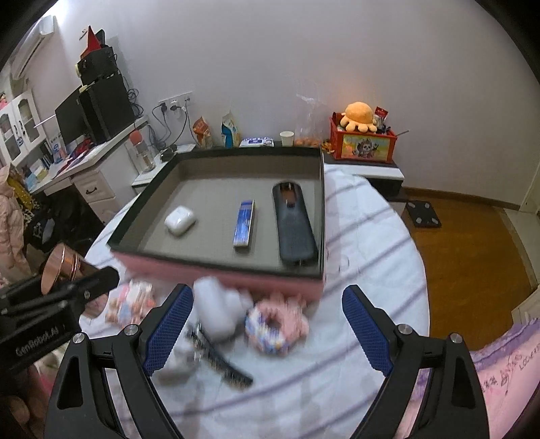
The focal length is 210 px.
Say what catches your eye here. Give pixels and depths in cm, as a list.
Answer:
- round table [371, 236]: 25.4 cm
- small pink packet [130, 302]: 19.8 cm
- black comb [219, 361]: 17.0 cm
- pink scrunchie [277, 326]: 18.4 cm

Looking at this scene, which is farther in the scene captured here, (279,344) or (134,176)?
(134,176)

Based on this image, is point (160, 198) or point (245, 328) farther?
point (160, 198)

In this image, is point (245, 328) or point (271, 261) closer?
point (245, 328)

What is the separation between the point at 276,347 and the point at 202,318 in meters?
0.073

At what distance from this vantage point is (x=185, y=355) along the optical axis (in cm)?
18.2

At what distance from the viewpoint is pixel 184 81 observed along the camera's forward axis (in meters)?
0.893

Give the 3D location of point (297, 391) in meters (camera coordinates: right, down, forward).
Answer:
(0.029, 0.147, 0.149)

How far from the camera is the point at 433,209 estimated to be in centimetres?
117.7

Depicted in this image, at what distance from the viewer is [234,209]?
0.317 m

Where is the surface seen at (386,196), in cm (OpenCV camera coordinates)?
(61.2, -18.0, 92.4)

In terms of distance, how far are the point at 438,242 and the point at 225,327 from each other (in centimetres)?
143.7

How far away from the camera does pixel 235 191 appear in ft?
1.138

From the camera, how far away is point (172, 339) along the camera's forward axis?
8.1 cm

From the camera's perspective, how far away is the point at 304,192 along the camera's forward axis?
12.83 inches

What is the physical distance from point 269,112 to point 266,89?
0.456 ft

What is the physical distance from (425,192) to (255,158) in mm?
1550

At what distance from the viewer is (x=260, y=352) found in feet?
0.594
